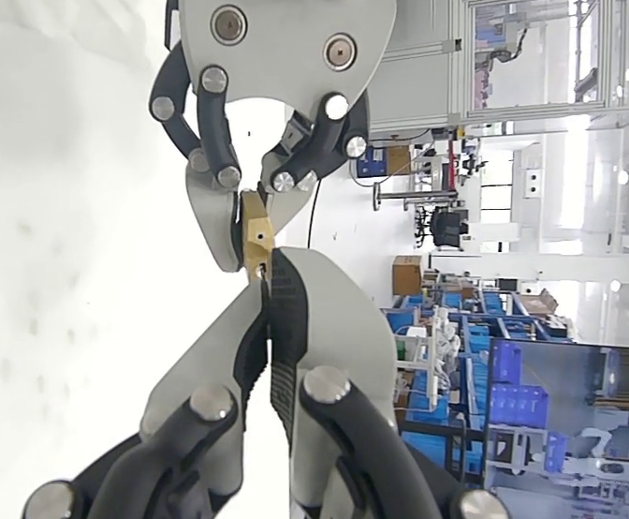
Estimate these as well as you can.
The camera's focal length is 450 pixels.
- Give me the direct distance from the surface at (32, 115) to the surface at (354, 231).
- Straight-line distance, the surface at (32, 115) to the surface at (354, 231): 140 inches.
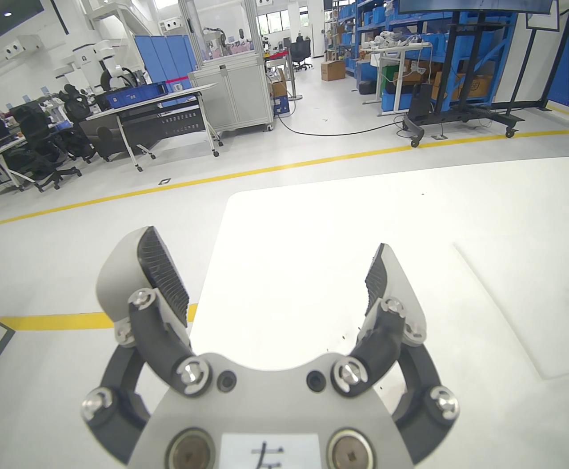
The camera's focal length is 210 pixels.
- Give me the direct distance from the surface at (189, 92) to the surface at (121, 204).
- Straight-line distance, the surface at (189, 92) to the surface at (121, 204): 56 inches.
